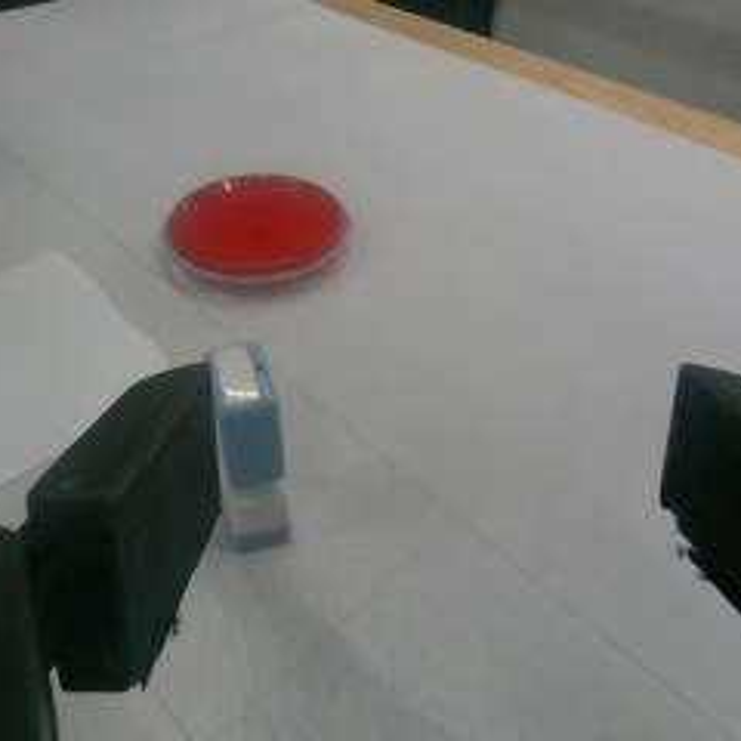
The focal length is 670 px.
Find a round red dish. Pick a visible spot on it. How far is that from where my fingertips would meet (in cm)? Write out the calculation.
Where the fingertips would meet: at (434, 409), depth ≈ 11.2 cm
Round red dish: at (257, 223), depth ≈ 29.3 cm
Forward = object depth - fingertip depth = 29.3 - 11.2 = 18.1 cm
Right of the fingertips ≈ -6.3 cm
Down from the fingertips ≈ -7.0 cm
Straight-line distance = √(forward² + right² + down²) = √(18.1² + (-6.3)² + (-7.0)²) = 20.4 cm
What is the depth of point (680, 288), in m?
0.29
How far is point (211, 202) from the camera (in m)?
0.30
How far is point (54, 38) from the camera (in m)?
0.48
